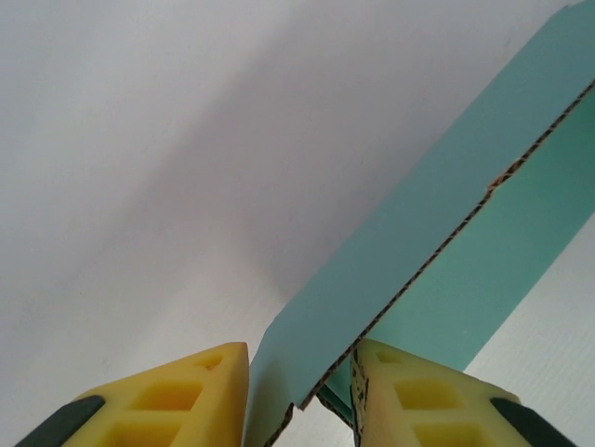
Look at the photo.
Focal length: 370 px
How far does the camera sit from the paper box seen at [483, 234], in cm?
21.7 centimeters

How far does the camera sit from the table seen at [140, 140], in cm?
20.6 centimeters

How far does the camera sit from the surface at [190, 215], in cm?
20.6 centimeters

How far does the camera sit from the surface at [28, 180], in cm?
20.1 centimeters

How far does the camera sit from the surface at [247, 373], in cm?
9.2 centimeters

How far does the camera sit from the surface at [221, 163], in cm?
20.8 centimeters

